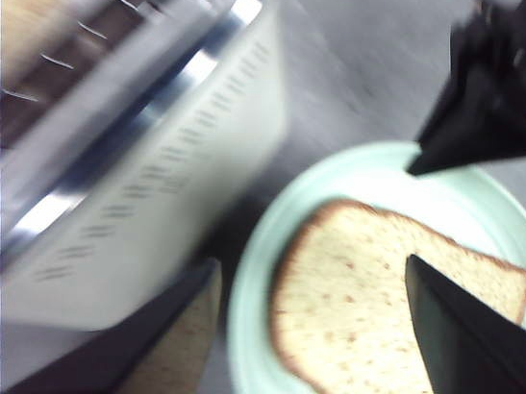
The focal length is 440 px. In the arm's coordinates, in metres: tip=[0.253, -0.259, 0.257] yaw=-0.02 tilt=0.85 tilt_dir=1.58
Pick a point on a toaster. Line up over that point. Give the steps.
Toaster: at (144, 153)
Spot straight below the gripper: (324, 329)
Error right in the picture ≈ -0.085 m
Error up in the picture ≈ 0.073 m
Picture right, in the arm's axes = (cos(yaw), sin(yaw)) = (cos(-0.02), sin(-0.02)) = (1.000, -0.020)
Picture up, in the arm's axes = (-sin(yaw), cos(yaw)) = (0.020, 1.000)
Move = error right × picture right + error up × picture up = -0.085 × (1.000, -0.020) + 0.073 × (0.020, 1.000) = (-0.084, 0.075) m
New position = tip + move = (0.253, -0.259) + (-0.084, 0.075) = (0.169, -0.184) m
Distance to move = √((-0.084)² + 0.075²) = 0.113 m
Lined up already (within 0.02 m)? 0.113 ≥ 0.02, so no
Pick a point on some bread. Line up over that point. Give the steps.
Bread: at (356, 316)
Spot straight below the gripper: (324, 329)
Error right in the picture ≈ 0.018 m
Error up in the picture ≈ 0.006 m
Picture right, in the arm's axes = (cos(yaw), sin(yaw)) = (cos(-0.02), sin(-0.02)) = (1.000, -0.020)
Picture up, in the arm's axes = (-sin(yaw), cos(yaw)) = (0.020, 1.000)
Move = error right × picture right + error up × picture up = 0.018 × (1.000, -0.020) + 0.006 × (0.020, 1.000) = (0.018, 0.006) m
New position = tip + move = (0.253, -0.259) + (0.018, 0.006) = (0.271, -0.253) m
Distance to move = √(0.018² + 0.006²) = 0.019 m
Lined up already (within 0.02 m)? 0.019 < 0.02, so yes
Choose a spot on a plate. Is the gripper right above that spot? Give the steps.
Plate: at (500, 210)
Spot straight below the gripper: (324, 329)
Error right in the picture ≈ 0.113 m
Error up in the picture ≈ 0.072 m
Picture right, in the arm's axes = (cos(yaw), sin(yaw)) = (cos(-0.02), sin(-0.02)) = (1.000, -0.020)
Picture up, in the arm's axes = (-sin(yaw), cos(yaw)) = (0.020, 1.000)
Move = error right × picture right + error up × picture up = 0.113 × (1.000, -0.020) + 0.072 × (0.020, 1.000) = (0.114, 0.070) m
New position = tip + move = (0.253, -0.259) + (0.114, 0.070) = (0.367, -0.189) m
Distance to move = √(0.114² + 0.070²) = 0.134 m
Lined up (within 0.02 m)? 0.134 ≥ 0.02, so no
